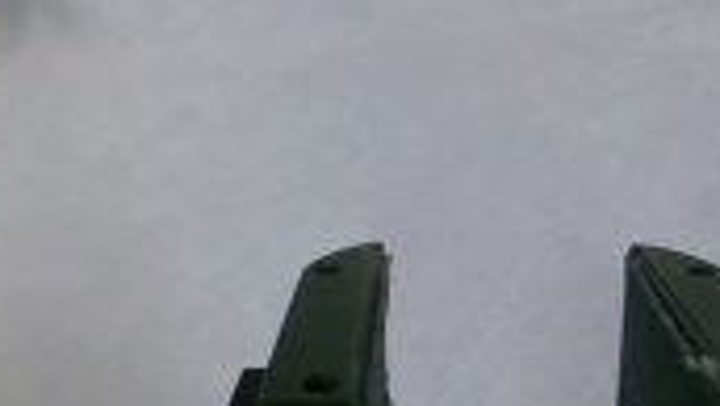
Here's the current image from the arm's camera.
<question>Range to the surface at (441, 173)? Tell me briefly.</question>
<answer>Estimated at 205 mm.</answer>
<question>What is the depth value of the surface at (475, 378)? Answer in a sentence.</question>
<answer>It's about 170 mm away.</answer>
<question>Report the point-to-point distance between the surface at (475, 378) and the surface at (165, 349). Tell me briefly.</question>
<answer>About 70 mm, straight-line.</answer>
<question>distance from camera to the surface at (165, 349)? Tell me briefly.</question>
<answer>Depth: 199 mm.</answer>
